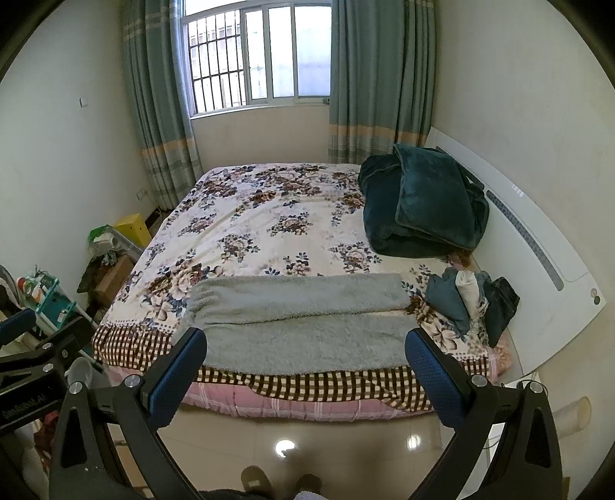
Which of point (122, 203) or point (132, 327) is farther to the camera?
point (122, 203)

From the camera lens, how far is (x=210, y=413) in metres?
0.934

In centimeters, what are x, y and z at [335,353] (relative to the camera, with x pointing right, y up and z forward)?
(9.5, -30.2, 72.4)

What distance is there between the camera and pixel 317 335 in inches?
30.54

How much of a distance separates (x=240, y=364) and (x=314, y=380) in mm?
239

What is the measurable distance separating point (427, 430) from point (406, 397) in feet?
1.663

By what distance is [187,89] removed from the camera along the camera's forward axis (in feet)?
5.246

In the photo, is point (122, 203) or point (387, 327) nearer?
point (387, 327)

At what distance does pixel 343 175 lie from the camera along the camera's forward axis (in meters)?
1.690

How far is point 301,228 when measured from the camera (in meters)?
1.241

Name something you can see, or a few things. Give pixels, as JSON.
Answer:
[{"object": "white headboard", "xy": [538, 262]}]

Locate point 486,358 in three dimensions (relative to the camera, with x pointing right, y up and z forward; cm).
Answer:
(70.3, -38.3, 66.8)

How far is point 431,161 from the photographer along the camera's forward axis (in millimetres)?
1044

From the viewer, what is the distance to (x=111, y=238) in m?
1.345

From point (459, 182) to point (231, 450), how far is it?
173.6 cm

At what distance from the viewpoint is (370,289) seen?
92.6 cm

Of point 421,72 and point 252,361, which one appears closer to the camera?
point 252,361

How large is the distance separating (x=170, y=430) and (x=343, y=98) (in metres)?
2.517
